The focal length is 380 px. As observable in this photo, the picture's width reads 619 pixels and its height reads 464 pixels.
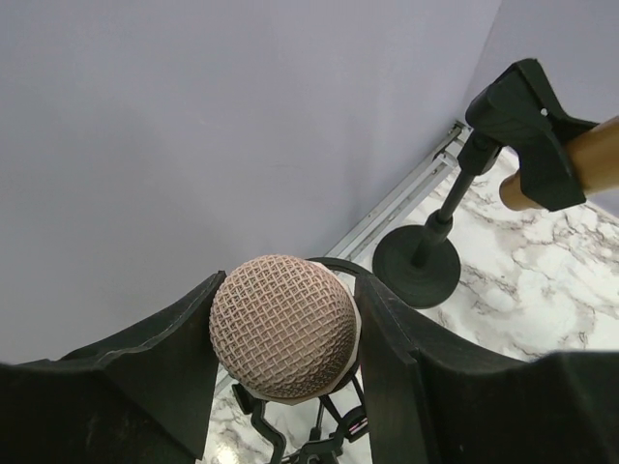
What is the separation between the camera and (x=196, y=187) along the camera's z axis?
0.237 metres

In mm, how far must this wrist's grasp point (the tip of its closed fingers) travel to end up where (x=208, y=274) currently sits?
188

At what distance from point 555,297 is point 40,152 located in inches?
20.61

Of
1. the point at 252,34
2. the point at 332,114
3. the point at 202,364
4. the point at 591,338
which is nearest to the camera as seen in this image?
the point at 202,364

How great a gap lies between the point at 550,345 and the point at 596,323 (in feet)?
0.206

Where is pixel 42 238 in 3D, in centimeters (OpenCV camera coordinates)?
(-12.8, 0.1, 17.8)

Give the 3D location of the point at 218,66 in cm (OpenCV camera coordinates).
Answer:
(-4.8, -8.6, 19.0)

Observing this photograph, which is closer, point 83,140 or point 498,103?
point 83,140

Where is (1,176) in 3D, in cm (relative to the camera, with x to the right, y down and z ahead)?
(-12.2, -2.4, 14.7)

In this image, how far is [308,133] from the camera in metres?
0.294

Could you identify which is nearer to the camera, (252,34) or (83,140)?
(83,140)

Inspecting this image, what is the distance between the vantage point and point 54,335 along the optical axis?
22.7 centimetres

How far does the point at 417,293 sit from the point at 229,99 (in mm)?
340

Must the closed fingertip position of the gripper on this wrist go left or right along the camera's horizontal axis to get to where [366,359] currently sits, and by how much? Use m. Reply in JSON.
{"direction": "right", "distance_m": 0.024}

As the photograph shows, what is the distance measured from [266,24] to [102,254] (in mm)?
155

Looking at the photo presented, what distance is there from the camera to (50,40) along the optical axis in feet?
0.429

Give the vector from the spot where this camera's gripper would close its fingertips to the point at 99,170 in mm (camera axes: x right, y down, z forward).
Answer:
(-94, -50, 29)

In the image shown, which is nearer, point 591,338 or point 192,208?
point 192,208

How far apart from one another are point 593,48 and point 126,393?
498 mm

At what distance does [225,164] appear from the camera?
24.5 cm

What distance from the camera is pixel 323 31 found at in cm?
23.2

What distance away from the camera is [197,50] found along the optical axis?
0.576ft

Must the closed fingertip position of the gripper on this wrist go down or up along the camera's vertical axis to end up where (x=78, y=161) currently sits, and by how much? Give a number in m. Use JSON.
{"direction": "up", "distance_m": 0.052}

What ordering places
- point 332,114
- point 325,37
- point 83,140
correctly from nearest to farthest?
point 83,140 < point 325,37 < point 332,114

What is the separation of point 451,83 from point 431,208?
0.160 metres

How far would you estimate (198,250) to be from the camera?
0.936ft

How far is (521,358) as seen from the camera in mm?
438
